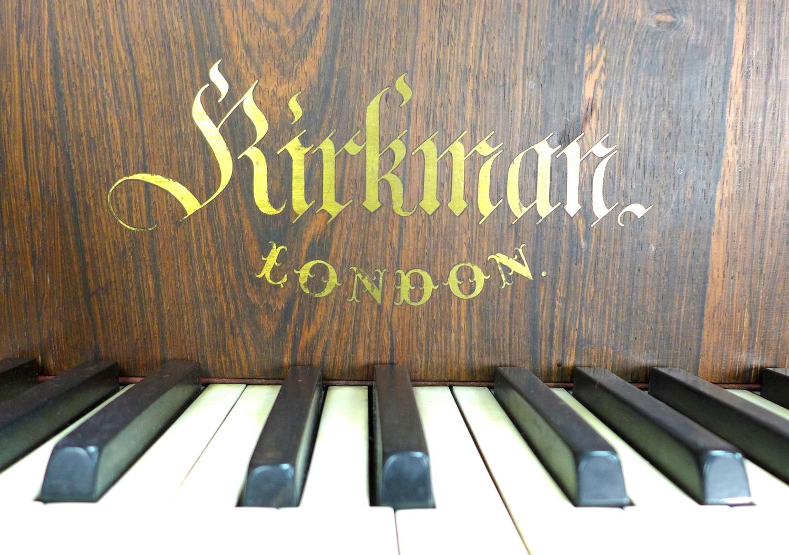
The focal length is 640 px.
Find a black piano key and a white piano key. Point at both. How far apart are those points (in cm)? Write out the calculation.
Black piano key: at (666, 439), depth ≈ 15.6 cm
White piano key: at (176, 450), depth ≈ 16.3 cm
Gap across the image ≈ 12.2 cm
Depth gap = 16.3 - 15.6 = 0.7 cm
Total distance = √(gap across the image² + depth gap²) = √(12.2² + 0.7²) = 12.2 cm
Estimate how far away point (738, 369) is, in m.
0.215
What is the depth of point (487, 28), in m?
0.201
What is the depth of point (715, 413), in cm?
17.6
